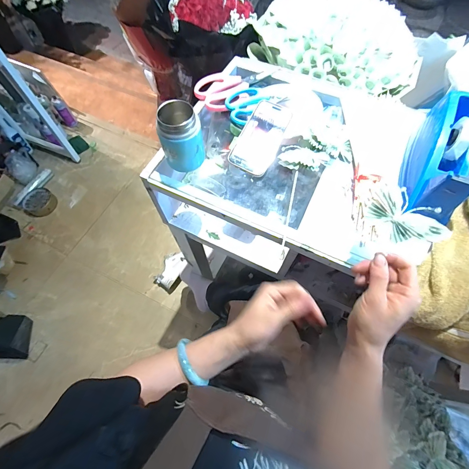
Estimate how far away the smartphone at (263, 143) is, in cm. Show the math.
Opposite edges: (279, 105), (243, 171)
True size parallel to the image plane ≈ 14.1 cm
Size in the image = √((279 − 243)² + (171 − 105)²) = 75 px
Focal length ≈ 270 px
Depth = focal length × true size / size in the image = 270 × 14.1 / 75 = 50.8 cm
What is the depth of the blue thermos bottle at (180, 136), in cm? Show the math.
Opposite edges: (171, 99), (189, 171)
True size parallel to the image plane ≈ 12.7 cm
Size in the image = √((189 − 171)² + (171 − 99)²) = 74 px
Depth = focal length × true size / size in the image = 270 × 12.7 / 74 = 46.3 cm
